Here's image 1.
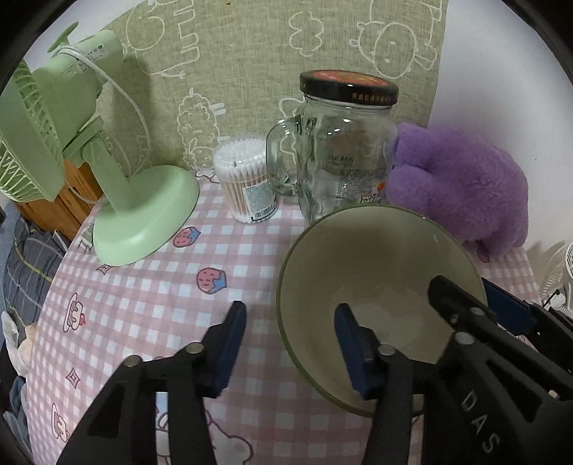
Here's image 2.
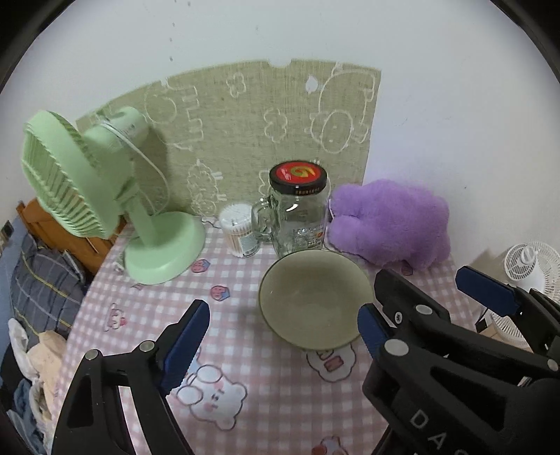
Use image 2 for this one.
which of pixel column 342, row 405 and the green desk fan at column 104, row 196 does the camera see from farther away pixel column 342, row 405
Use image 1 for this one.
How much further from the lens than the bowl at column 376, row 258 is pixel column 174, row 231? approx. 3.0 inches
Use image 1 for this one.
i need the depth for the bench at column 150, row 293 approx. 7.1 inches
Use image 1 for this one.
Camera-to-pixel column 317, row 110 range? approx. 5.0 inches
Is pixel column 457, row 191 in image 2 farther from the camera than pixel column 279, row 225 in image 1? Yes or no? yes
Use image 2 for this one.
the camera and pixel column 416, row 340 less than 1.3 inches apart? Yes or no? no
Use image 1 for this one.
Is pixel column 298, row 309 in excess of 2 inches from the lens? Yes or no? yes
